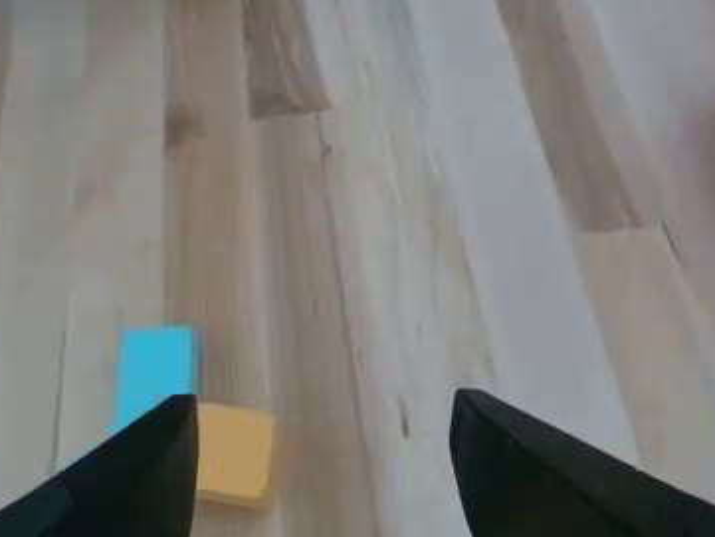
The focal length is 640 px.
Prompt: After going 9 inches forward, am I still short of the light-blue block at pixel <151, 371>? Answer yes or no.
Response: No.

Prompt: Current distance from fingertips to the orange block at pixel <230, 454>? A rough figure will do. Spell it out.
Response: Four inches.

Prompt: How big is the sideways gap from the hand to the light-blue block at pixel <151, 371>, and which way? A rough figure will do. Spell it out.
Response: Left two inches.

